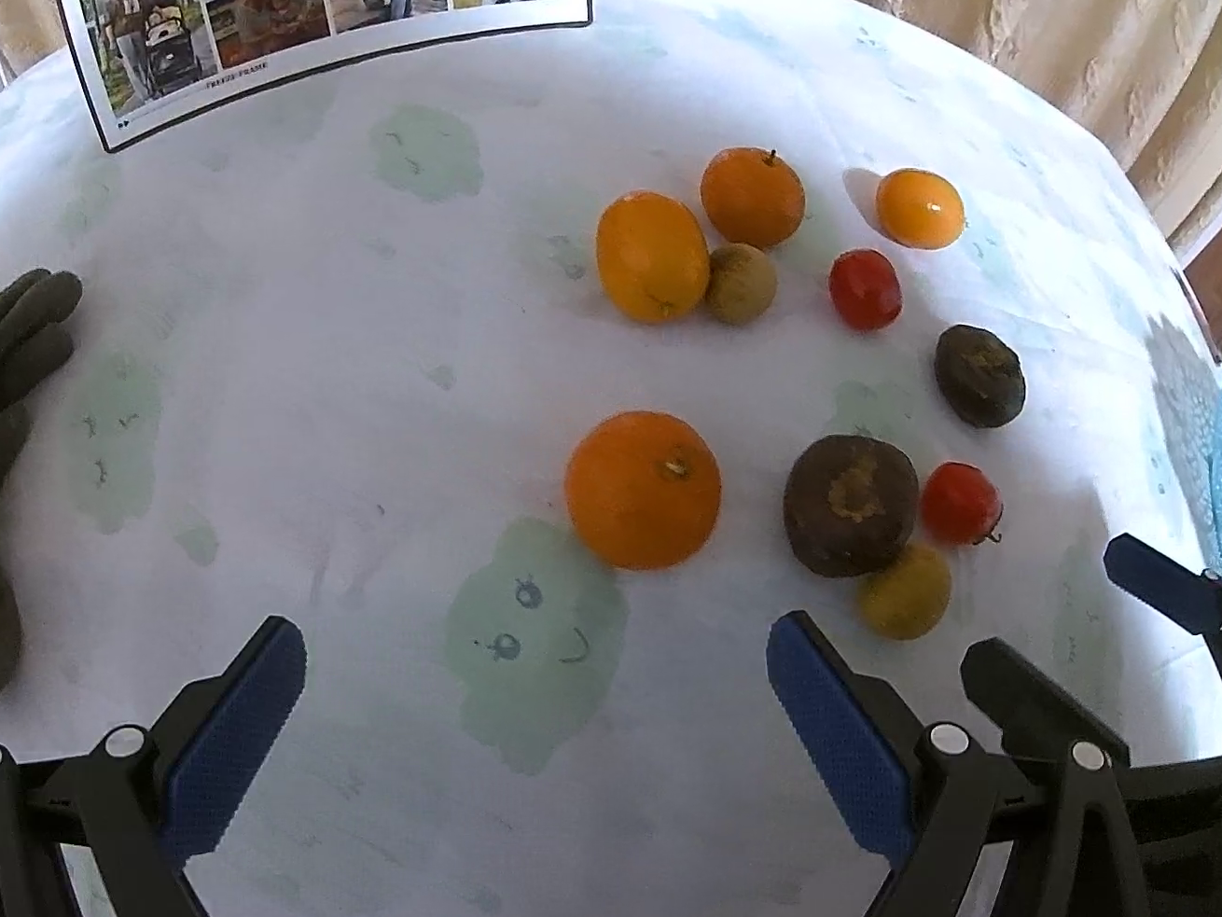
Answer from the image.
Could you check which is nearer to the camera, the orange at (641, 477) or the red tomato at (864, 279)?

the orange

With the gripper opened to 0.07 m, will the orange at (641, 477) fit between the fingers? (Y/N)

Y

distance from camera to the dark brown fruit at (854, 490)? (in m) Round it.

0.14 m

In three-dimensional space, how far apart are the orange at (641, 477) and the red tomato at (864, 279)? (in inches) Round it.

5 in

